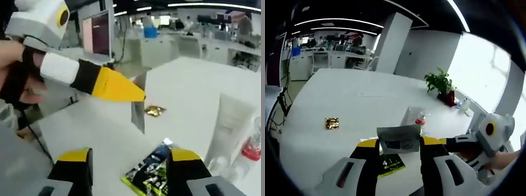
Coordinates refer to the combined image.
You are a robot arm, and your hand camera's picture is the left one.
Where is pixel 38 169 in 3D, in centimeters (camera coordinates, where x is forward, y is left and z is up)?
(25.0, 22.7, -18.4)

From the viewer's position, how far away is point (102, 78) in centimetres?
11.0

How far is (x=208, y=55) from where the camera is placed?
201.9 centimetres

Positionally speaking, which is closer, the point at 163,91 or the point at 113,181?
the point at 113,181

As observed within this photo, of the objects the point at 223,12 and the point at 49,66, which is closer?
the point at 49,66

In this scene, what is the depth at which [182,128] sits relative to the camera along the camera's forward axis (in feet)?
1.242

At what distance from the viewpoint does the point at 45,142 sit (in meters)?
0.364

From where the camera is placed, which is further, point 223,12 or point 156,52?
point 223,12

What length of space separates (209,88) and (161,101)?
262 mm

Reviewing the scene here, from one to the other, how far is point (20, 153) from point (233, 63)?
343.1 centimetres

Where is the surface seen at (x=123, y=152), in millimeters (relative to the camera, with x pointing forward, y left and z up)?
(326, 17, -139)

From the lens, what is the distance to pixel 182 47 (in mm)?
1904

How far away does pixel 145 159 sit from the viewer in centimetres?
29.9

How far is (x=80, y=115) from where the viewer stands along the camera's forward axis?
49.2 centimetres

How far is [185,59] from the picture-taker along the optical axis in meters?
1.071

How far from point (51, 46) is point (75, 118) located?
36.4 cm

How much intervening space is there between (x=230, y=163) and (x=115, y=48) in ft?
12.384
